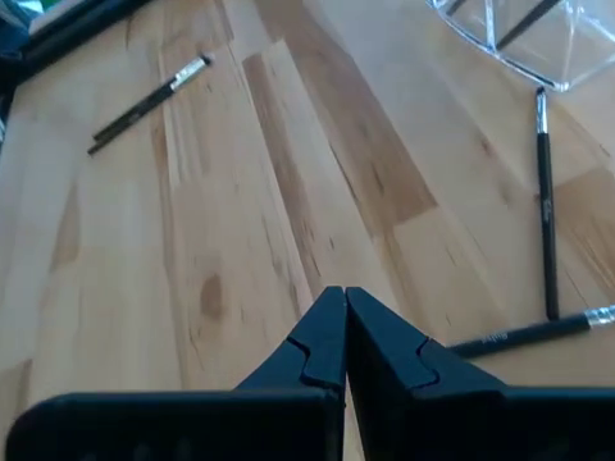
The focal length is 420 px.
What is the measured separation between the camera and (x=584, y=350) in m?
0.176

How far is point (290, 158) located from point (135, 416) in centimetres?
27.1

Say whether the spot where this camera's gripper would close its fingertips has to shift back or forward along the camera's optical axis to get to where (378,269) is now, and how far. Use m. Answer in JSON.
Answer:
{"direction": "forward", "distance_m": 0.122}

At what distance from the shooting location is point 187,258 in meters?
0.290

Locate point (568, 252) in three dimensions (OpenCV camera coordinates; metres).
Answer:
(0.124, 0.011, 0.196)

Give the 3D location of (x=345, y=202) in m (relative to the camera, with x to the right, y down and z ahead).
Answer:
(0.023, -0.017, 0.260)

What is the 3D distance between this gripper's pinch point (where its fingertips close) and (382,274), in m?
0.123

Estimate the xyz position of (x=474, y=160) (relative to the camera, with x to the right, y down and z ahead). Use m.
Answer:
(0.096, -0.040, 0.239)

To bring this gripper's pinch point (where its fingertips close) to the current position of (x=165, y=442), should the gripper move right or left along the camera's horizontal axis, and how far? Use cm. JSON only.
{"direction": "left", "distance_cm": 2.4}

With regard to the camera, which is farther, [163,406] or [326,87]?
[326,87]

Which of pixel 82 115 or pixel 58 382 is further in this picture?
pixel 82 115

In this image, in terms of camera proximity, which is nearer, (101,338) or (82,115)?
(101,338)

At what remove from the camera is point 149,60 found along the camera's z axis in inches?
17.51

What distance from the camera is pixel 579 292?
0.187m

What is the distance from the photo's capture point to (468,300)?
0.204 m

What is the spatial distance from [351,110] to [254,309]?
0.504ft

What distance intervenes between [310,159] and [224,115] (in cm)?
10.5

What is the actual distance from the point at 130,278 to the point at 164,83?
206mm

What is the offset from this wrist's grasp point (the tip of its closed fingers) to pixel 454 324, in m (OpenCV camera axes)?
(0.060, 0.027, 0.092)

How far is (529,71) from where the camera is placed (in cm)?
25.3

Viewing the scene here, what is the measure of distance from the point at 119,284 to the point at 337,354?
27.4cm

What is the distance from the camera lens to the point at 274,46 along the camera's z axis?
0.369 meters

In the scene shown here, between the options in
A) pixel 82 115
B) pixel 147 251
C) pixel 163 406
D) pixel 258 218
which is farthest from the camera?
pixel 82 115

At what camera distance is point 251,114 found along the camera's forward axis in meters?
0.337

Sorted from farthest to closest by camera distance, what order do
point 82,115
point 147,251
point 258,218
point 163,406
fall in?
point 82,115
point 147,251
point 258,218
point 163,406

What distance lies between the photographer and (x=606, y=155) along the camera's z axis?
0.211 meters

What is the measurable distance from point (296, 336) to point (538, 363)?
151 millimetres
